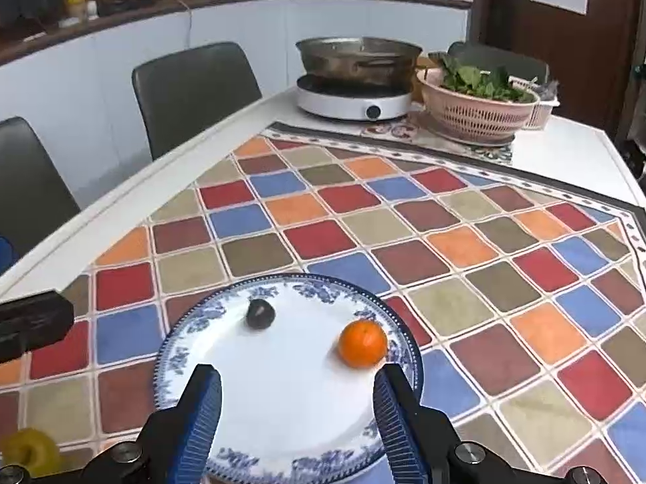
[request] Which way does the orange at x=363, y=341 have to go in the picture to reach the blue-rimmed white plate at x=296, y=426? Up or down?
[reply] Down.
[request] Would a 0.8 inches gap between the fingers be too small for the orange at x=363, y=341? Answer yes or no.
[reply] Yes.
